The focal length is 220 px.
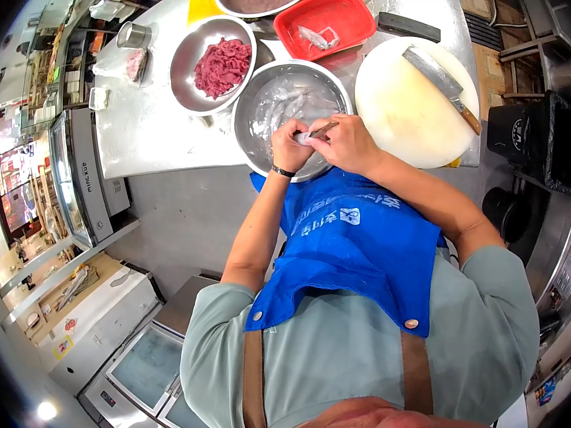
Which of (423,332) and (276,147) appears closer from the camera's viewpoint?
(423,332)

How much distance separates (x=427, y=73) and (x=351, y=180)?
37.0 cm

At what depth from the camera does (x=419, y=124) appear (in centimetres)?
45.1

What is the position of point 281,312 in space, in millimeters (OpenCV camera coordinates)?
(-6, 119, 245)

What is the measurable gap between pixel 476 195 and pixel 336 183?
126.1 cm

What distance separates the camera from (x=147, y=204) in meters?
1.99

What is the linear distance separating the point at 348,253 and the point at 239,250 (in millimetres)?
262

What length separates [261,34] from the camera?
528 millimetres

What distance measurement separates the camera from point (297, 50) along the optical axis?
0.49m

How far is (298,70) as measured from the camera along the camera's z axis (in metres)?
0.50

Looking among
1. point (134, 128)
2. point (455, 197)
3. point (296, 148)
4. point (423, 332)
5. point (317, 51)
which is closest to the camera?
point (423, 332)

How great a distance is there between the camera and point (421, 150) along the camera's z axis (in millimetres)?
476

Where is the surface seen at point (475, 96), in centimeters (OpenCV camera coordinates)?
(50.9, -30.9, 35.4)

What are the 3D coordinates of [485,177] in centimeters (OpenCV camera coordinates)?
(135.0, -21.9, 99.6)

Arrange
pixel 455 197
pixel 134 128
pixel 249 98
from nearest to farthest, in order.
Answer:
1. pixel 455 197
2. pixel 249 98
3. pixel 134 128

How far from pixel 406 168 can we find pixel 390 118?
25.2cm

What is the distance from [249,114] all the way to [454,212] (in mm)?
580

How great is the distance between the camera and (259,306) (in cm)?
27.0

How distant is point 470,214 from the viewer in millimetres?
268

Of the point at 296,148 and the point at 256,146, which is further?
the point at 256,146

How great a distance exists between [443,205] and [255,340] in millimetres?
334

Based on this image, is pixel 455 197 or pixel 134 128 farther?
pixel 134 128

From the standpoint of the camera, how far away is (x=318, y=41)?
0.45 meters
